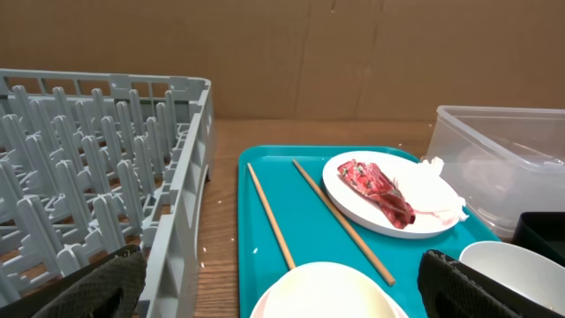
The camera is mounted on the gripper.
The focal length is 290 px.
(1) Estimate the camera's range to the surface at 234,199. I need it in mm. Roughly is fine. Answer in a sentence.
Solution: I'd say 381 mm.
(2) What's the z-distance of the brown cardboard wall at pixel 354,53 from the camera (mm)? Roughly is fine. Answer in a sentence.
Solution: I'd estimate 578 mm.
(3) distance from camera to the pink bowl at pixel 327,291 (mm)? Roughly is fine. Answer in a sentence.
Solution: I'd say 227 mm.
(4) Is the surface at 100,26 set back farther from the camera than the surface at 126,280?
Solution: yes
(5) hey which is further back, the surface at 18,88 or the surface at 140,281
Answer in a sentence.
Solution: The surface at 18,88 is farther.
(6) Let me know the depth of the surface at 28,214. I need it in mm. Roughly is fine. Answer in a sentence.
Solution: The depth is 212 mm.
